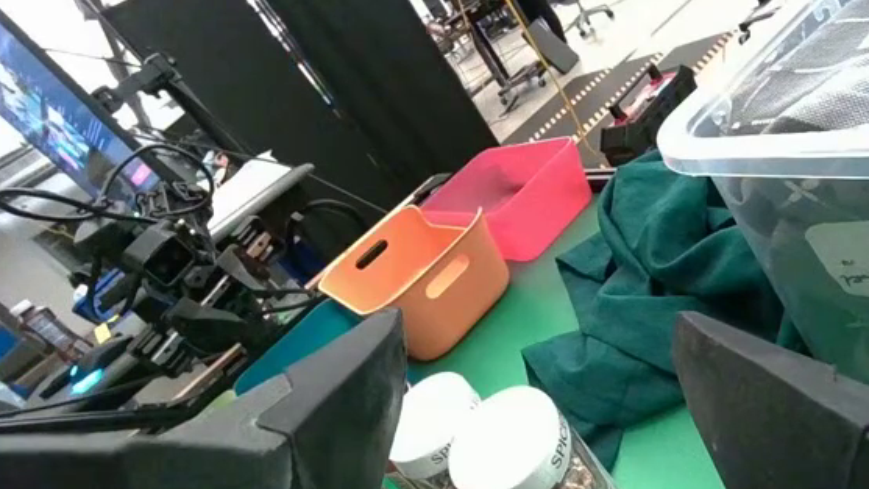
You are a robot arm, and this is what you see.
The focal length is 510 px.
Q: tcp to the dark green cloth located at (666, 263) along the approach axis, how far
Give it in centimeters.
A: 17.3cm
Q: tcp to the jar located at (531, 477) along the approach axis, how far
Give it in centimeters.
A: 2.9cm
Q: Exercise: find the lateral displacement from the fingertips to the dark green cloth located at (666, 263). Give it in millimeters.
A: right 90mm
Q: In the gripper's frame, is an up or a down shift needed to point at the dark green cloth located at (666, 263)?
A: down
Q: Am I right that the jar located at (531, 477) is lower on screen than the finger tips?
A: yes
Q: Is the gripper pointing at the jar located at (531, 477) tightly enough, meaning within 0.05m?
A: no
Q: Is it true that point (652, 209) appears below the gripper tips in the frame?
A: no
